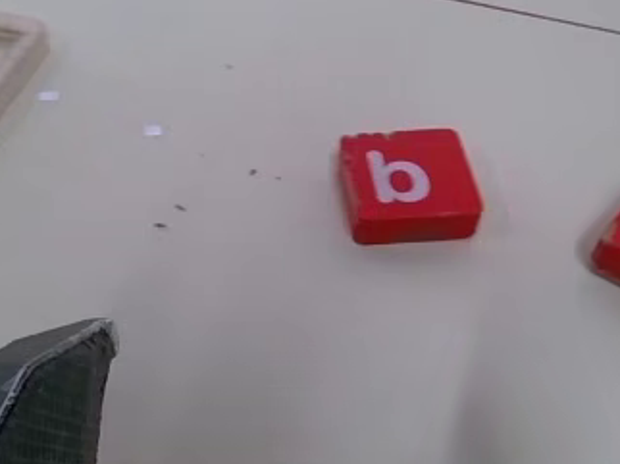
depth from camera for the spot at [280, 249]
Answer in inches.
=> 6.9 in
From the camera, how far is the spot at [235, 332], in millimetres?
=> 156 mm
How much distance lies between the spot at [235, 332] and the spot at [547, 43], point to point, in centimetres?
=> 14.6 cm
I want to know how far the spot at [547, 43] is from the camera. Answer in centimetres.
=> 24.3 cm
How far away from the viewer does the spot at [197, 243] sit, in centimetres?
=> 17.3 cm
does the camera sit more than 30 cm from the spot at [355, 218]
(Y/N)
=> N
